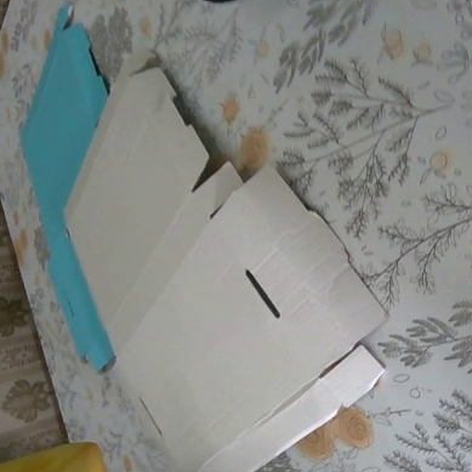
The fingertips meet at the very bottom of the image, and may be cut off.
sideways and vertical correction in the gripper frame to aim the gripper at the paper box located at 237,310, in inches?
It's 1.3 in left and 3.3 in down in the gripper's frame.
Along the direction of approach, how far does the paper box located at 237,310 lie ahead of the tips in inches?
About 8.7 in, forward only.
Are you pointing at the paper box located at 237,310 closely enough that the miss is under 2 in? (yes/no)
no
